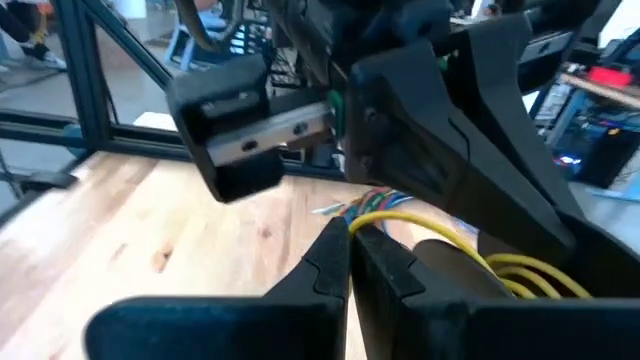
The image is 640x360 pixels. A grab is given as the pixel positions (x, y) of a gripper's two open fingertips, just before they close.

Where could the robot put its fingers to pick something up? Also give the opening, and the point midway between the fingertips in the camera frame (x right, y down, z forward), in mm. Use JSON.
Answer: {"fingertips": [[383, 248], [386, 303]], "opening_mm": 31, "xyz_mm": [27, 40, 133]}

